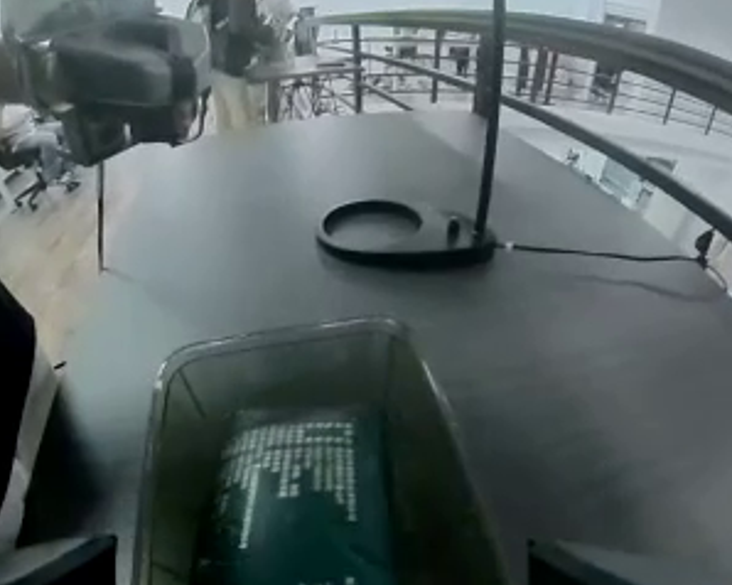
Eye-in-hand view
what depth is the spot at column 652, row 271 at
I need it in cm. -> 45.0 centimetres
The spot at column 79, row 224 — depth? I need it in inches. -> 93.0 inches
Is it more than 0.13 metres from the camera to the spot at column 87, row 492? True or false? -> true
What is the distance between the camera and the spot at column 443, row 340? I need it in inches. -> 13.2 inches
